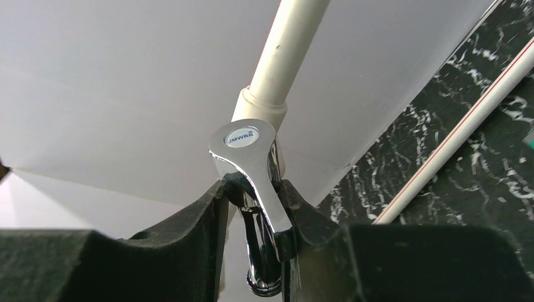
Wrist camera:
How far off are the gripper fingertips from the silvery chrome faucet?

22 millimetres

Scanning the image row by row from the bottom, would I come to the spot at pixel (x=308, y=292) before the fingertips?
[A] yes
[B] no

[A] yes

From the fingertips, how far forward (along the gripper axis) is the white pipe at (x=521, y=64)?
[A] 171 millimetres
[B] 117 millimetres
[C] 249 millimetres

[C] 249 millimetres

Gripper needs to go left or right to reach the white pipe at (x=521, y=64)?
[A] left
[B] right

[B] right

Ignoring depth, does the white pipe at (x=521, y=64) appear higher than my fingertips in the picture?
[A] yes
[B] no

[A] yes

